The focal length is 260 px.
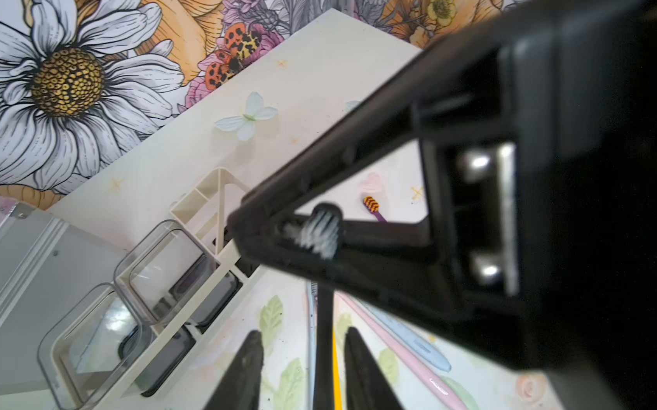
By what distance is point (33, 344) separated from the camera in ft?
0.815

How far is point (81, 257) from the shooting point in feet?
0.926

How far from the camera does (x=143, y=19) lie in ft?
1.213

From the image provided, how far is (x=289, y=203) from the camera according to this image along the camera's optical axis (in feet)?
0.233

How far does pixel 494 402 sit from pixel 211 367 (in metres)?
0.303

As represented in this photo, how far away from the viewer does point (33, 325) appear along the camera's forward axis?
24.4cm

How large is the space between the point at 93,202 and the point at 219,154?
0.718 feet

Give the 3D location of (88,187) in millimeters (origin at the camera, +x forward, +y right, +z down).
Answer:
(416, -418, -29)

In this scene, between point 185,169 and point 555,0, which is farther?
point 185,169

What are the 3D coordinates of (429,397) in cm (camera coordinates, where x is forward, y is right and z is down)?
(28.7, 10.2, 18.6)

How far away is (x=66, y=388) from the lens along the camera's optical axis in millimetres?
201

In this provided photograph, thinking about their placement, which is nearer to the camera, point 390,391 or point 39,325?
point 390,391

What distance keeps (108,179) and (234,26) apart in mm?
357

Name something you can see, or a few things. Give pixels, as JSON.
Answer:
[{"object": "black toothbrush", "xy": [321, 352]}]

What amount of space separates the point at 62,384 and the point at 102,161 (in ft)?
1.240

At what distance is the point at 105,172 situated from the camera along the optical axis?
0.429 metres

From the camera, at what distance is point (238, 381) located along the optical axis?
69mm

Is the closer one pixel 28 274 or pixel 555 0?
pixel 555 0
